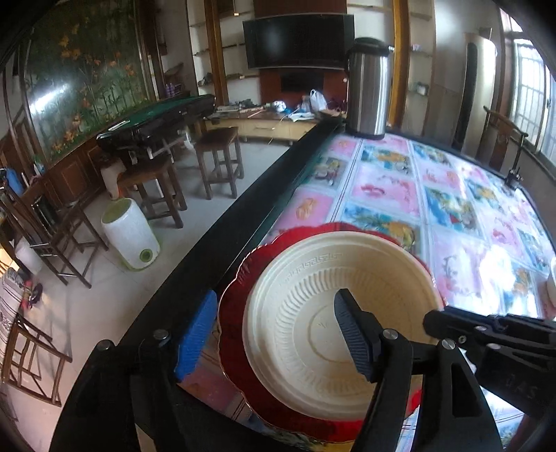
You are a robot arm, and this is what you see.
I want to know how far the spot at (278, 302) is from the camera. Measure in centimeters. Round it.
That's 16 cm.
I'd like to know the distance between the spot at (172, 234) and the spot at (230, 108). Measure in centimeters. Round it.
Around 194 cm, point to point.
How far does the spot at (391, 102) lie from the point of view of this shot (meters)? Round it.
1.69 m.
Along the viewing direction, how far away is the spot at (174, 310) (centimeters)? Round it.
Depth: 21 cm.
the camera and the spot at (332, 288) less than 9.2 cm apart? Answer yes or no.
no
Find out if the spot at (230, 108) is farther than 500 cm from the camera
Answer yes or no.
no
